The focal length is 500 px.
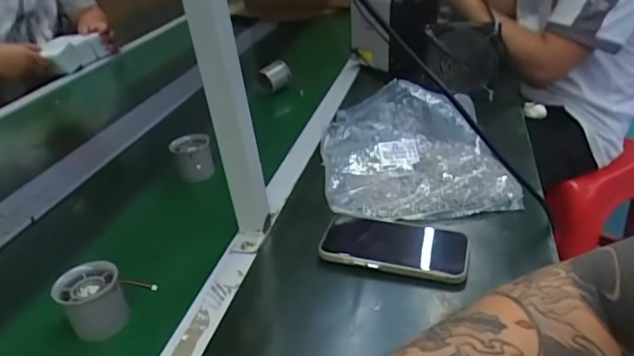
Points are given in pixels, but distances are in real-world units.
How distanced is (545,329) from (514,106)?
2.095ft

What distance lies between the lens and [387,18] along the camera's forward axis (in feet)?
3.28

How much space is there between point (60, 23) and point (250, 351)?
145.4 cm

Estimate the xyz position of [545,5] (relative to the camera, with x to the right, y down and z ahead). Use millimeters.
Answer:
(479, -362, 1040)

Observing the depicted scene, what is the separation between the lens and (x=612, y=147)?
1094 millimetres

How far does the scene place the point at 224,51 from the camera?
0.45 meters

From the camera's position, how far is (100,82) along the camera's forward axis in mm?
1400

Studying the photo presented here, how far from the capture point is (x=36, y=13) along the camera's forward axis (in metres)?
1.47

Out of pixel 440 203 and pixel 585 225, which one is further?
pixel 585 225

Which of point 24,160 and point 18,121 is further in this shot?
point 24,160

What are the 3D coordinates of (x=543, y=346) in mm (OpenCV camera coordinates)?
(144, 107, 316)

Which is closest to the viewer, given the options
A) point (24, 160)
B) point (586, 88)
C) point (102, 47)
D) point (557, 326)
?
point (557, 326)

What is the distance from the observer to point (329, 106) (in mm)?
908

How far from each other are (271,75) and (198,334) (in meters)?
0.64

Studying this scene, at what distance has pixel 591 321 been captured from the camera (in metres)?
0.32

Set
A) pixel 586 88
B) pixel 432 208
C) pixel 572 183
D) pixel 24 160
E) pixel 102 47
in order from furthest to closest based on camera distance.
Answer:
pixel 24 160 → pixel 102 47 → pixel 572 183 → pixel 586 88 → pixel 432 208

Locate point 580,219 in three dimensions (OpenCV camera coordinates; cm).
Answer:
(61.2, 9.6, 115.4)

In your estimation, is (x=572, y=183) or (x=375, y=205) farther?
(x=572, y=183)

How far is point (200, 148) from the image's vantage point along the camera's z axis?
708 mm

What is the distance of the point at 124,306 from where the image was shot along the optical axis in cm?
45.7

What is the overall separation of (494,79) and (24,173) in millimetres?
1515

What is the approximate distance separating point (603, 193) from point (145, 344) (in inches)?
40.38

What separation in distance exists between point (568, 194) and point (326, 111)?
622mm
